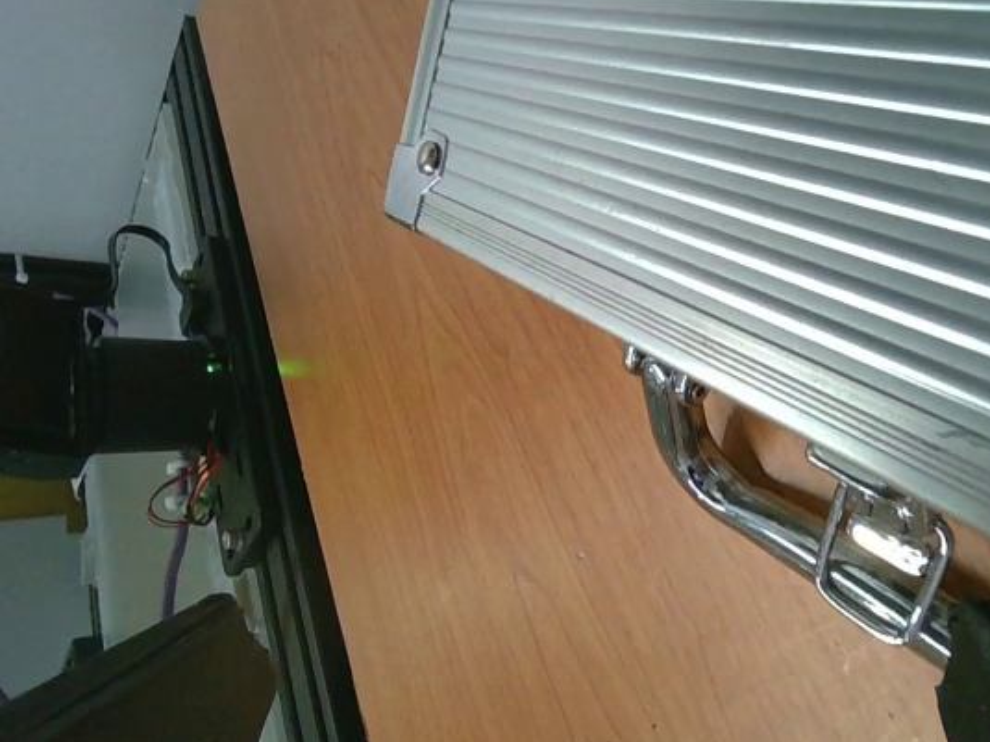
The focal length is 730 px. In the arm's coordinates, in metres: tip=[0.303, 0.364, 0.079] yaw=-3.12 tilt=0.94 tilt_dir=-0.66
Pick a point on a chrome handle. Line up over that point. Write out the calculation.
Chrome handle: pixel (902, 615)
Where the gripper would land: (827, 581)
Gap right in the picture ≈ 0.014 m
Gap up in the picture ≈ -0.004 m
Picture right, in the arm's axes = (cos(yaw), sin(yaw)) = (cos(-3.12), sin(-3.12)) = (-1.000, -0.022)
Picture up, in the arm's axes = (-sin(yaw), cos(yaw)) = (0.022, -1.000)
Move = gap right × picture right + gap up × picture up = 0.014 × (-1.000, -0.022) + (-0.004) × (0.022, -1.000) = (-0.014, 0.004) m
Target = tip + move = (0.303, 0.364) + (-0.014, 0.004) = (0.289, 0.368) m
Length of the move = √((-0.014)² + 0.004²) = 0.015 m
Lined up already (within 0.02 m)? 0.015 < 0.02, so yes
